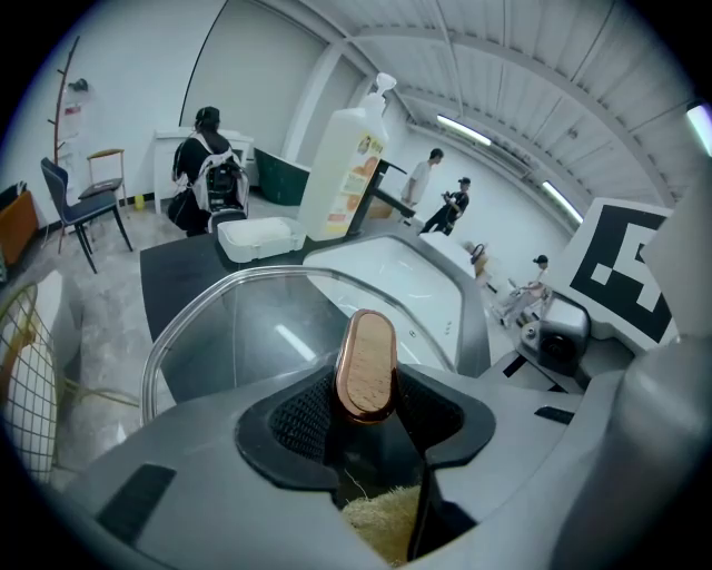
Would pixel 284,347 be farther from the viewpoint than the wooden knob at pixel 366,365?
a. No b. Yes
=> b
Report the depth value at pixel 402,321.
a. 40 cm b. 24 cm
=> b
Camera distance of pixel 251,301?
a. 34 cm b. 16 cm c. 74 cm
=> b
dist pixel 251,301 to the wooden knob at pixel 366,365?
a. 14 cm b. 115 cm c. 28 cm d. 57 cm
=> a
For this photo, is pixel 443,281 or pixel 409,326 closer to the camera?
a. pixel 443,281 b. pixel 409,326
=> b
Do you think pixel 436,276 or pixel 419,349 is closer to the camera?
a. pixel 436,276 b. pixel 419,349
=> b
